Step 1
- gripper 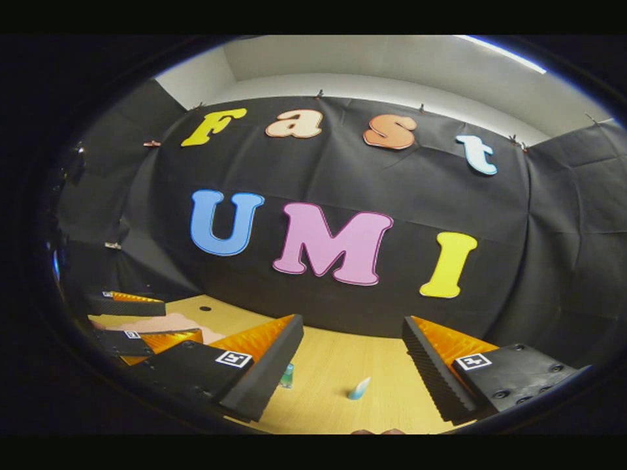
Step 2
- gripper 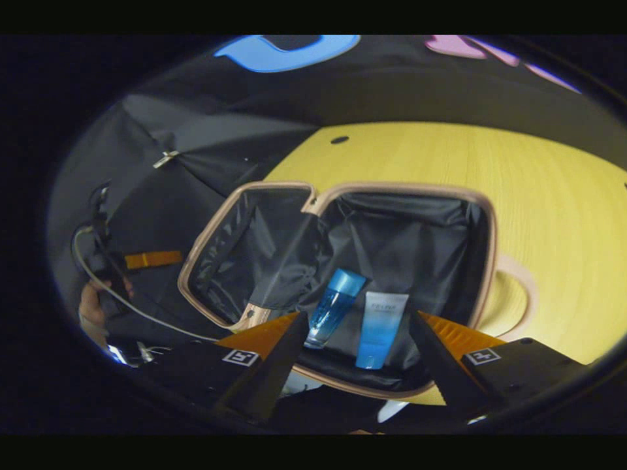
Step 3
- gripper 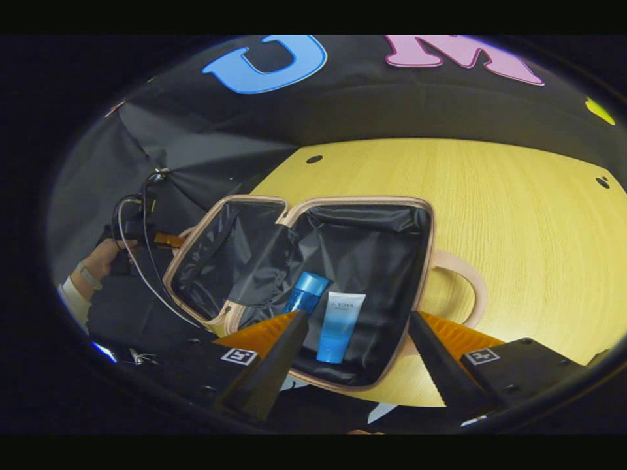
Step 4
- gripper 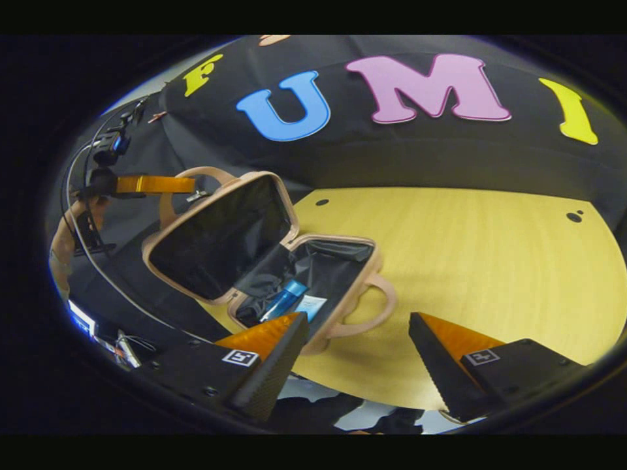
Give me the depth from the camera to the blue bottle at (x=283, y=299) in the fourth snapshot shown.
406 millimeters.
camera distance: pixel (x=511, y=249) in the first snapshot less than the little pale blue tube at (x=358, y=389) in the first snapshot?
No.
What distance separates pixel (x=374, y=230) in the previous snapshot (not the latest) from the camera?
315 millimeters.
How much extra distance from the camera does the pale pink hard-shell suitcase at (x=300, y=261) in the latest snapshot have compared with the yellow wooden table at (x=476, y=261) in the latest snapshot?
216 millimeters.
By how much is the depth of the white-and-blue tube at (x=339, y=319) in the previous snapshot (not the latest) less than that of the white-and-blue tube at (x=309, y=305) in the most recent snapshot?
146 millimeters.
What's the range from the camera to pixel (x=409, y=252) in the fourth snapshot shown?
397 millimeters.
